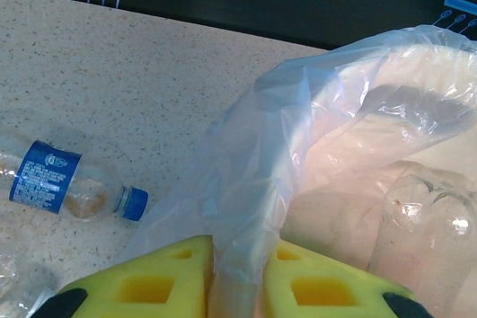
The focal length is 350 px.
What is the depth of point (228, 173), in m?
0.101
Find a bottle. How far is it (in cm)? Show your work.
Position in the image: (6, 165)
Edges: (44, 208), (58, 149)
Apparent size = √((58 − 44)² + (208 − 149)²) = 61 px
Physical size ≈ 5.2 cm
Distance from the camera = focal length × physical size / apparent size = 350 × 5.2 / 61 = 29.8 cm
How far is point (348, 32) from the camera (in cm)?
59.2
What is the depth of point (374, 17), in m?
0.567
